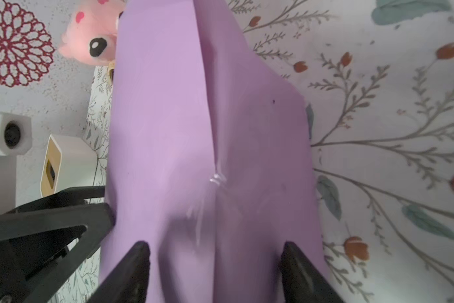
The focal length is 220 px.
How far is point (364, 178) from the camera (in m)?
0.115
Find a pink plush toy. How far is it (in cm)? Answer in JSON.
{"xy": [92, 35], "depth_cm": 30.9}
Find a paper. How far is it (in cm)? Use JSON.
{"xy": [168, 90], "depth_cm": 10.4}
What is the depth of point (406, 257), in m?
0.100
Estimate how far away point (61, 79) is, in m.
0.549
